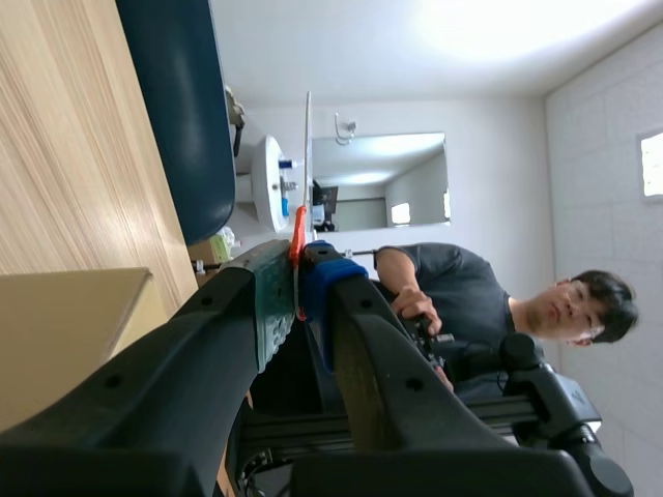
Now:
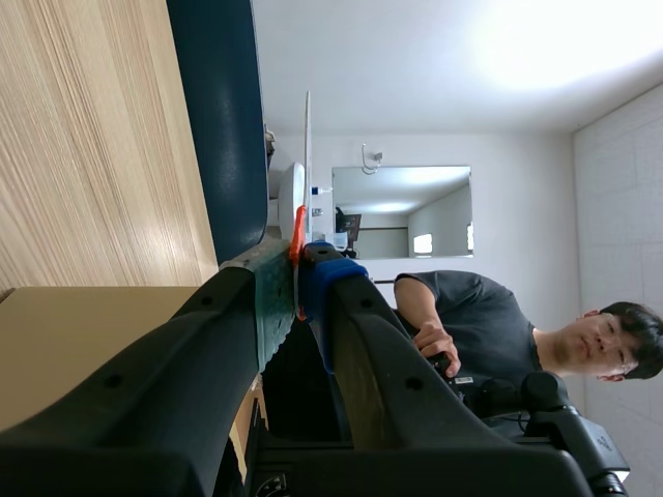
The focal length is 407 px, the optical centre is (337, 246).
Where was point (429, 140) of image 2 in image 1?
[402, 108]
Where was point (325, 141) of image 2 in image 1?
[297, 112]
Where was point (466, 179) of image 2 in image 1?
[441, 147]
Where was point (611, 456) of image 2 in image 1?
[584, 408]
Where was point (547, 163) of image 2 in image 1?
[520, 127]
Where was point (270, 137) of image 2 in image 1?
[239, 110]
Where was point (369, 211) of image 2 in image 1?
[345, 183]
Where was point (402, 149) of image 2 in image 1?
[375, 118]
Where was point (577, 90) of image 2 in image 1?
[548, 52]
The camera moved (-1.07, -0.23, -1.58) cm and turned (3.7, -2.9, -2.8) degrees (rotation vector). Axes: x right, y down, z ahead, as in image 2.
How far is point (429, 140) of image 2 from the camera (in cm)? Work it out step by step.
In image 1: (402, 108)
Lens distortion: small
Without the rotation = (402, 108) rotated by (-3.7, 2.9, 2.8) degrees = (428, 139)
Parallax in x = 428 - 429 = -1 px, too small to triangulate
Estimated depth ≈ 268.8 cm
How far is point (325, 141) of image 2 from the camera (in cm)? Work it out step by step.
In image 1: (297, 112)
Lens distortion: small
Without the rotation = (297, 112) rotated by (-3.7, 2.9, 2.8) degrees = (324, 140)
Parallax in x = 324 - 325 = -1 px, too small to triangulate
Estimated depth ≈ 271.2 cm
